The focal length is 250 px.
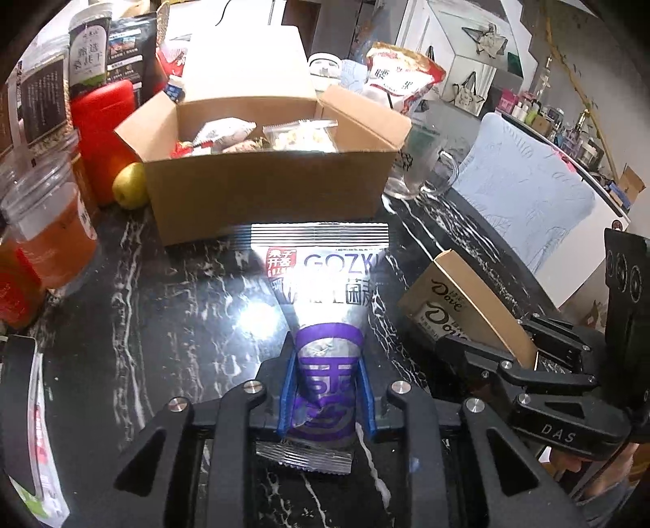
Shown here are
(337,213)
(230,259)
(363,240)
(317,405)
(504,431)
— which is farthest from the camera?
(337,213)

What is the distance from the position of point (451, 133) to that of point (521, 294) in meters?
2.223

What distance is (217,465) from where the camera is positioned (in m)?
0.044

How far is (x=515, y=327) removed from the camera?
0.132 metres

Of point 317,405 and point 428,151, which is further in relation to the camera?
point 428,151

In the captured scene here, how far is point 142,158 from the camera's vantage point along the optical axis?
135 millimetres

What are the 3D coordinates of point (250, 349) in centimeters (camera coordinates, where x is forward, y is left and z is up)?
(15.7, 4.9, -5.0)

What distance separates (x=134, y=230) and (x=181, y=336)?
14.6 cm

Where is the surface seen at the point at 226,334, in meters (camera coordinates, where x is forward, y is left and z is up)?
(0.161, 0.068, -0.041)

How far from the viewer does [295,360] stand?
9.3cm

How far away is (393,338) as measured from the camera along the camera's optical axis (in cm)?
18.4

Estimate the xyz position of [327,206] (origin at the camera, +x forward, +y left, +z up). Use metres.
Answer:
(0.241, -0.004, 0.067)

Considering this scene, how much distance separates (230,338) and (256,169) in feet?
0.418

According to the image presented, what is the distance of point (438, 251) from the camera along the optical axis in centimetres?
26.9

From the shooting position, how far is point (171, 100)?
0.813 ft

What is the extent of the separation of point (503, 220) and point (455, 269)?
62.0 cm

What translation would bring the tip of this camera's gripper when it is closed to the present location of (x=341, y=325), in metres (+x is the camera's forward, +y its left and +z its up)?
(-0.039, -0.007, 0.016)

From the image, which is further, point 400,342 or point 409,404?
point 400,342

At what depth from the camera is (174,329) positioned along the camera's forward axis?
0.153 metres

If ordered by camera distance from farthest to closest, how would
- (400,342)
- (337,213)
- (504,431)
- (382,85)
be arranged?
(382,85)
(337,213)
(400,342)
(504,431)

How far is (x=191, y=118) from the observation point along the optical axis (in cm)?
28.9

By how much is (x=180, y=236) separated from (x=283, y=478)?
207 mm

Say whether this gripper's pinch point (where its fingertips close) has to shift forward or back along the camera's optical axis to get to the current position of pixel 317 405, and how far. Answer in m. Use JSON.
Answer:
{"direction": "back", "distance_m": 0.045}

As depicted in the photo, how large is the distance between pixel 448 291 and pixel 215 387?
0.155m

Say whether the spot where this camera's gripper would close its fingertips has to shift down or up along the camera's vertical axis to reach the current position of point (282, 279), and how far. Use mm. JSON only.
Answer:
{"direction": "up", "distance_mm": 33}

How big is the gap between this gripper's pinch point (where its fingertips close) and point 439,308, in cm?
7.6
